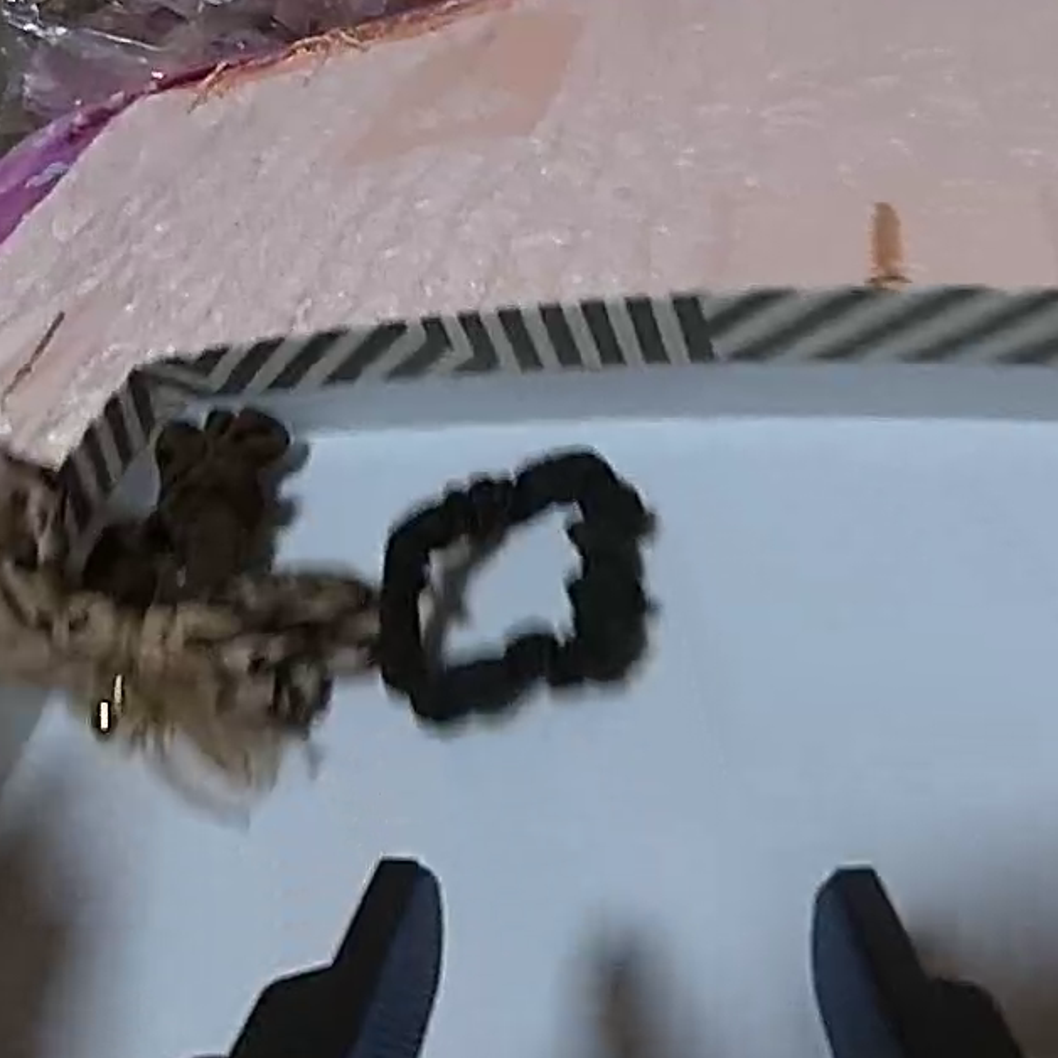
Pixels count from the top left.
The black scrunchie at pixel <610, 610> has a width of 0.057m.
